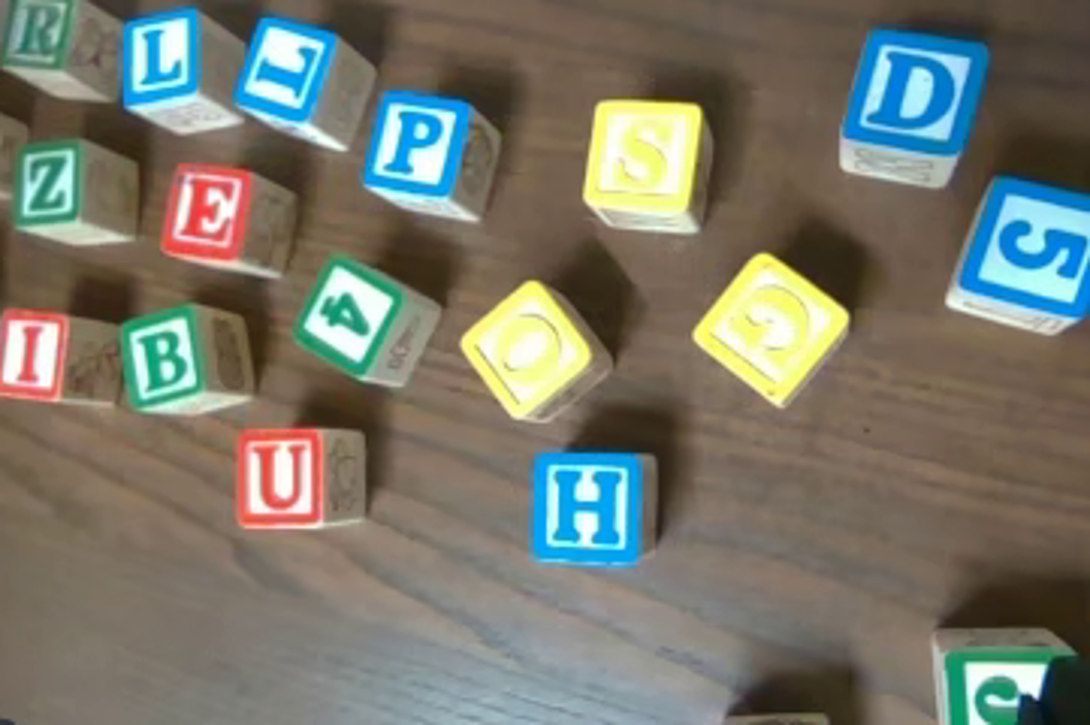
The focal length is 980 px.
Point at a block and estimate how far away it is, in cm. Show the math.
Pixel: (922, 70)
Edge pixels: (853, 94), (973, 122)
Apparent span = sqrt((973 - 853)**2 + (122 - 94)**2) = 123 px
Real span ~ 3.0 cm
Distance = focal length * real span / apparent span = 980 * 3.0 / 123 = 23.9 cm
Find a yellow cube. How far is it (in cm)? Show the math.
Pixel: (774, 324)
Edge pixels: (727, 293), (820, 365)
Apparent span = sqrt((820 - 727)**2 + (365 - 293)**2) = 118 px
Real span ~ 3.1 cm
Distance = focal length * real span / apparent span = 980 * 3.1 / 118 = 25.7 cm
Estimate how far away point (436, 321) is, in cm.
32.0
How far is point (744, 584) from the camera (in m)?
0.29
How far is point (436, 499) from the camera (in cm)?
31.9
